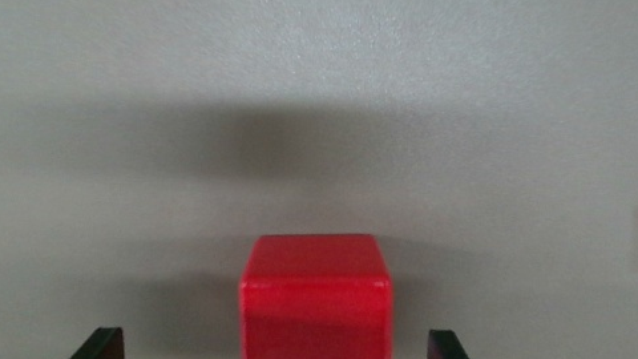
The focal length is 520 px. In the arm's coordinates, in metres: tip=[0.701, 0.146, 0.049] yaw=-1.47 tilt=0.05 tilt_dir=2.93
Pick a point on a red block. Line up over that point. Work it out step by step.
Red block: at (315, 293)
Where the gripper would land: (280, 323)
Offset right in the image: about 0.012 m
Offset up in the image: about 0.010 m
Image right, in the arm's axes = (cos(yaw), sin(yaw)) = (cos(-1.47), sin(-1.47)) = (0.101, -0.995)
Image up, in the arm's axes = (-sin(yaw), cos(yaw)) = (0.995, 0.101)
Move = offset right * image right + offset up * image up = 0.012 * (0.101, -0.995) + 0.010 * (0.995, 0.101) = (0.011, -0.011) m
Target = tip + move = (0.701, 0.146) + (0.011, -0.011) = (0.712, 0.135) m
Distance to move = sqrt(0.011^2 + (-0.011)^2) = 0.016 m
Already lined up (within 0.02 m)? 0.016 < 0.02, so yes
